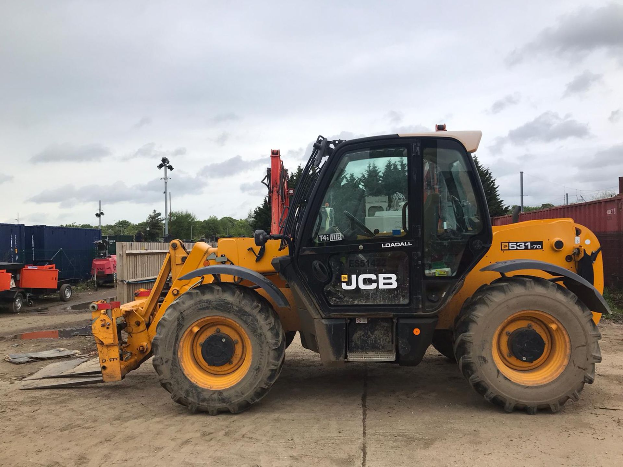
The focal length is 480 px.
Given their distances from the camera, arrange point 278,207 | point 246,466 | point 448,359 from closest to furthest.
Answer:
1. point 246,466
2. point 448,359
3. point 278,207

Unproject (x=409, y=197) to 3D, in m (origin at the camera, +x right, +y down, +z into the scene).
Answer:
(0.94, -0.34, 4.55)

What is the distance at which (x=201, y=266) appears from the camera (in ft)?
17.7

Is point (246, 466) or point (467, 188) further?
point (467, 188)

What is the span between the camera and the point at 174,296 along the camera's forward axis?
5.29 m

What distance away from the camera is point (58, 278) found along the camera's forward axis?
18.0m

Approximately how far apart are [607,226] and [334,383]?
8.28 meters

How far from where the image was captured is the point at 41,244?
1920 centimetres

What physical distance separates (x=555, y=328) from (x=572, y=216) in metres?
8.82

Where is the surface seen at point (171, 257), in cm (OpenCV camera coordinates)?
(-162, 28, 554)

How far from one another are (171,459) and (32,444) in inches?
52.3

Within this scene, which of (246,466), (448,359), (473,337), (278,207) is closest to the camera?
(246,466)

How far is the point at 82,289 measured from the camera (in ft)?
66.4

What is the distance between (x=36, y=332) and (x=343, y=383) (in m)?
7.02

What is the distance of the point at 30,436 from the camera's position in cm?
424

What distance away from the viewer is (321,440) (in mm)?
3992

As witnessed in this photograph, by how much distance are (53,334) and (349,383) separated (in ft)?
21.1

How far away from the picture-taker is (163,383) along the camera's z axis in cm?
466

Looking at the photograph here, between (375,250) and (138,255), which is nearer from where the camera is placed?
(375,250)

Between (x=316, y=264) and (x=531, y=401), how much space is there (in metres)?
2.36

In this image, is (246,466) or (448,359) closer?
(246,466)

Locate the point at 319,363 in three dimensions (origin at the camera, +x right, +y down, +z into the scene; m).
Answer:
(0.12, 1.81, 6.65)

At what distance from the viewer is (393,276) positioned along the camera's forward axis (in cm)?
457
